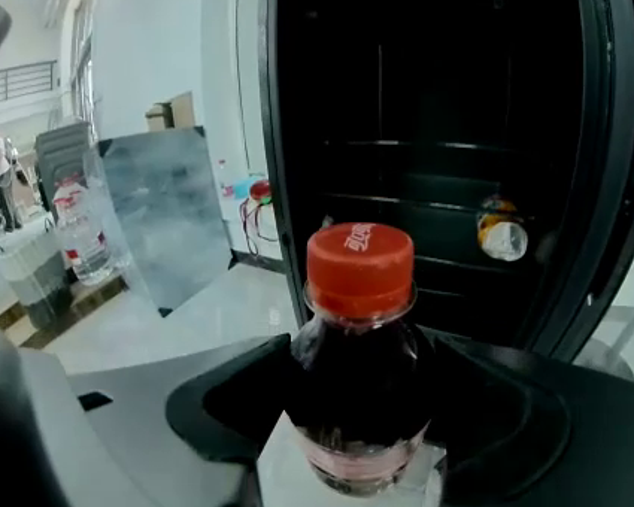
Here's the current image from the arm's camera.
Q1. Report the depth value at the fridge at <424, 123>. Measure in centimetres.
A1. 38.6 cm

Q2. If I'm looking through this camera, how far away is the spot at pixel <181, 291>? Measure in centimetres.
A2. 108.4 cm

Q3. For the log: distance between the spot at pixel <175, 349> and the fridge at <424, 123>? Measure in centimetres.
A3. 112.6 cm

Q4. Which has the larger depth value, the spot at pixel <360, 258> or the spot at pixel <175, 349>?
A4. the spot at pixel <175, 349>

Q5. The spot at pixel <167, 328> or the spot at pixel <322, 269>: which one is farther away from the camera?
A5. the spot at pixel <167, 328>

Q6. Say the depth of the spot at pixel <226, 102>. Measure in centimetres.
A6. 105.3 cm

